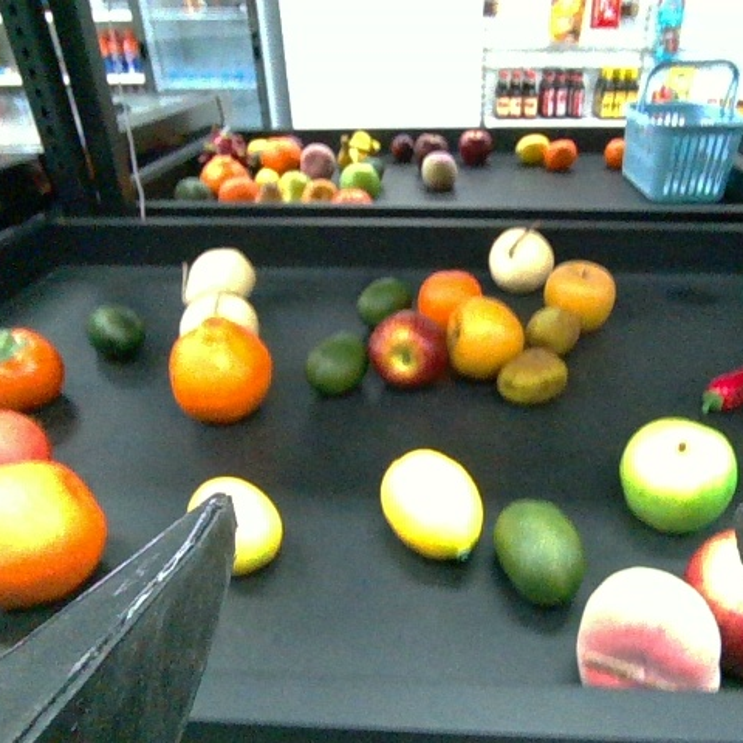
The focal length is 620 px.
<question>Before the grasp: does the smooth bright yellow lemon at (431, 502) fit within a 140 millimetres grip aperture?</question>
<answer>yes</answer>
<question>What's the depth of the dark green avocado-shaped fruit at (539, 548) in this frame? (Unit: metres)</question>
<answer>About 0.416 metres.</answer>
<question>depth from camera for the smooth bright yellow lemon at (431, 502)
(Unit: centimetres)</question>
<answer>Close to 44.6 centimetres.</answer>
